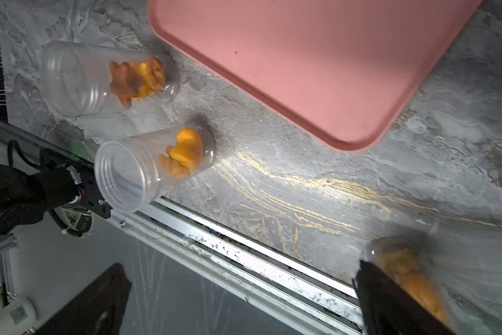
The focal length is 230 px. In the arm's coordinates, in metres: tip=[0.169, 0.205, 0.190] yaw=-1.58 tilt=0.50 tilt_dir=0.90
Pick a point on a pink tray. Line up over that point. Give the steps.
Pink tray: pixel (325, 24)
Spot straight below the gripper: (310, 166)
Offset right in the picture ~ 0.008 m
Offset up in the picture ~ 0.135 m
Picture right, in the arm's axes = (cos(yaw), sin(yaw)) = (cos(-1.58), sin(-1.58)) = (-0.009, -1.000)
Picture up, in the arm's axes = (-sin(yaw), cos(yaw)) = (1.000, -0.009)
Move = offset right * picture right + offset up * picture up = 0.008 * (-0.009, -1.000) + 0.135 * (1.000, -0.009) = (0.135, -0.009) m
New position = tip + move = (0.169, 0.205) + (0.135, -0.009) = (0.304, 0.196) m
Distance to move = sqrt(0.135**2 + (-0.009)**2) = 0.135 m
Lined up before the move (within 0.02 m)? 0.135 >= 0.02, so no
